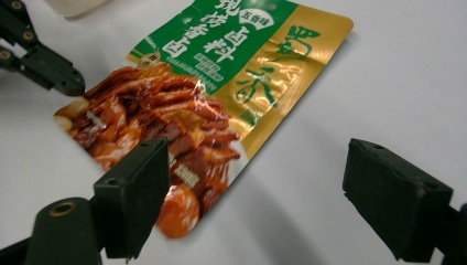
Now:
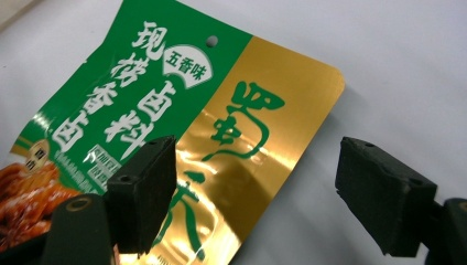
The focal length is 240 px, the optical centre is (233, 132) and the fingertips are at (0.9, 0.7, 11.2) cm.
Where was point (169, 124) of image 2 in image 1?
[246, 47]
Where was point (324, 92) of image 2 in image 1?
[342, 28]
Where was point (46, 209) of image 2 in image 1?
[163, 86]
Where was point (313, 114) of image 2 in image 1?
[337, 38]
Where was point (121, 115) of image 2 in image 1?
[214, 40]
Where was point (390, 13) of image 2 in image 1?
out of view
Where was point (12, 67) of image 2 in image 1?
[117, 22]
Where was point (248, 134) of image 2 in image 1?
[299, 49]
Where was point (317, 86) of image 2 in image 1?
[337, 24]
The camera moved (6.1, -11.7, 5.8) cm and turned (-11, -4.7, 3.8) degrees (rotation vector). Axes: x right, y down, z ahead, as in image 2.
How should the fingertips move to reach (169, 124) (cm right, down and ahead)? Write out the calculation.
Same point in image 1: (246, 47)
Lens distortion: small
Corrected for the turn = (246, 47) rotated by (11, 4.7, -3.8) degrees = (260, -12)
Disparity in y = -12 − 124 = -136 px
Pixels from centre = -12 − 132 = -144 px
Depth = (focal length × move down − pixels from centre × move ahead) / disparity = (240 × (-11.7) − (-144) × 5.8) / (-136) = (-2808 − (-835.2)) / (-136) = -1972.8 / (-136) = 14.5 cm
Right of the camera = (x − centre x) × depth / focal length = (169 − 233) × 14.5 / 240 = -3.9 cm
Down from the camera = (y − centre y) × depth / focal length = (124 − 132) × 14.5 / 240 = -0.5 cm
Offset = (right, down, depth) − fingertips = (-3.9, -0.5, 14.5) − (0.9, 0.7, 11.2) = (-4.8, -1.2, 3.3) cm
Is that point where the fingertips would close? no
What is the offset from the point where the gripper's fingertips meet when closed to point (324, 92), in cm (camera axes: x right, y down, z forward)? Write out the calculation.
Same point in image 1: (342, 28)
Lens distortion: small
Corrected for the turn = (342, 28) rotated by (11, 4.7, -3.8) degrees = (372, -48)
Disparity in y = -48 − 92 = -140 px
Pixels from centre = -48 − 132 = -180 px
Depth = (focal length × move down − pixels from centre × move ahead) / disparity = (240 × (-11.7) − (-180) × 5.8) / (-140) = (-2808 − (-1044)) / (-140) = -1764 / (-140) = 12.6 cm
Right of the camera = (x − centre x) × depth / focal length = (324 − 233) × 12.6 / 240 = 4.8 cm
Down from the camera = (y − centre y) × depth / focal length = (92 − 132) × 12.6 / 240 = -2.1 cm
Offset = (right, down, depth) − fingertips = (4.8, -2.1, 12.6) − (0.9, 0.7, 11.2) = (3.9, -2.8, 1.4) cm
Is that point where the fingertips would close? no
